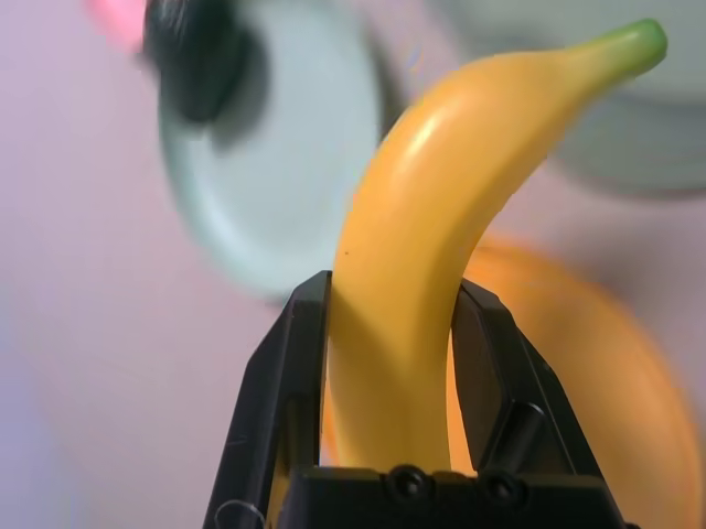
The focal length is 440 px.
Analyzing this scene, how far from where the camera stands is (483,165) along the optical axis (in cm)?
10.1

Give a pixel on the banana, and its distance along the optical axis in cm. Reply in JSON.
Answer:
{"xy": [419, 254], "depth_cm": 10.6}

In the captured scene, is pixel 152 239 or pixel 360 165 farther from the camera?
pixel 152 239

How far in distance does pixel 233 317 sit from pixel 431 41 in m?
0.235

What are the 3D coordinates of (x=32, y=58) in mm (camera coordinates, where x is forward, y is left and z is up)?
(480, 356, 231)

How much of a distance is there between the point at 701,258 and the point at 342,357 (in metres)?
0.137

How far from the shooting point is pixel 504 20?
17.7 cm

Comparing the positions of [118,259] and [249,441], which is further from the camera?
[118,259]

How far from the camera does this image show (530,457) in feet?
0.272

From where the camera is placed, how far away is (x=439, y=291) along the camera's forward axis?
111 mm

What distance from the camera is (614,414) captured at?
0.578 ft

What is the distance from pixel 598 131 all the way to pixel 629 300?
6.7 centimetres

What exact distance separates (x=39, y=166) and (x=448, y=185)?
600 millimetres

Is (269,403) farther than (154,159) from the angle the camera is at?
No

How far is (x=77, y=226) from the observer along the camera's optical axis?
488 mm

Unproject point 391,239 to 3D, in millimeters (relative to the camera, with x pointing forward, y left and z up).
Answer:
(107, -9, 7)

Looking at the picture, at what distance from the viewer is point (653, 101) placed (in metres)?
0.152

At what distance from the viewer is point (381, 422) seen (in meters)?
0.116
